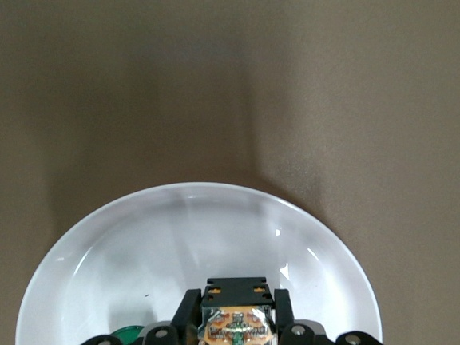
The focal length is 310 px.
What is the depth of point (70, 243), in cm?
14.7
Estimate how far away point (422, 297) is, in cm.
17.7
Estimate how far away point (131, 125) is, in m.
0.150
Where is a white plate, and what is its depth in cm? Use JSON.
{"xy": [123, 267], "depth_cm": 15.9}
